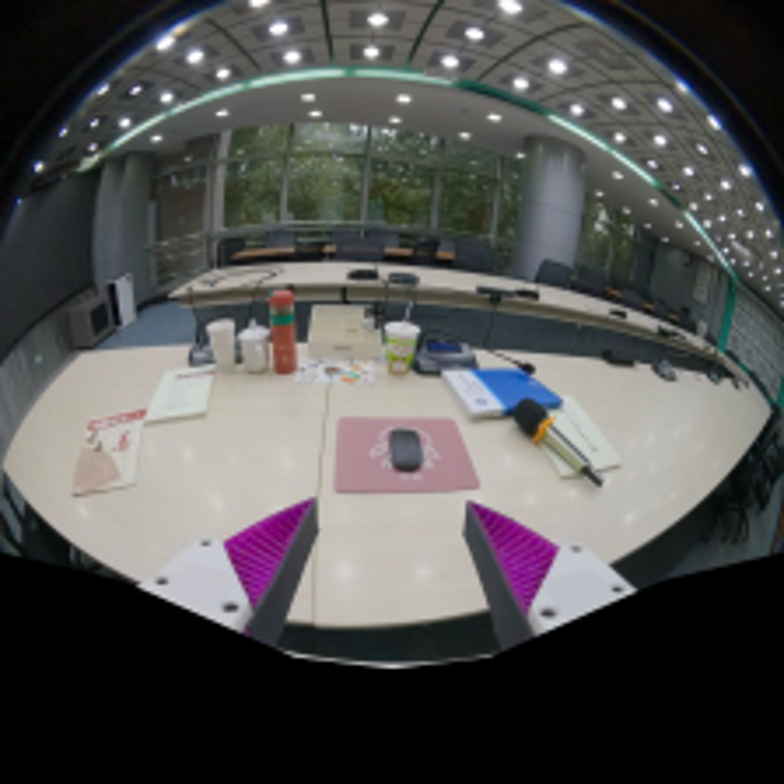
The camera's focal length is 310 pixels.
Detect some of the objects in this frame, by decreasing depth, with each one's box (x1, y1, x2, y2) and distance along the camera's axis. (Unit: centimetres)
1. colorful sticker sheet: [294, 360, 374, 385], 82.5 cm
2. black microphone: [189, 287, 214, 368], 80.9 cm
3. white cup: [385, 322, 420, 374], 77.4 cm
4. blue book: [441, 368, 564, 416], 76.9 cm
5. white cup: [238, 322, 270, 374], 73.3 cm
6. white cup: [206, 318, 234, 371], 71.4 cm
7. red bottle: [270, 290, 298, 374], 71.4 cm
8. white notepad: [546, 396, 620, 476], 69.7 cm
9. white notepad: [147, 368, 214, 424], 65.7 cm
10. black microphone: [511, 399, 602, 486], 63.5 cm
11. black computer mouse: [388, 427, 424, 472], 57.8 cm
12. pink mouse pad: [336, 416, 480, 494], 55.6 cm

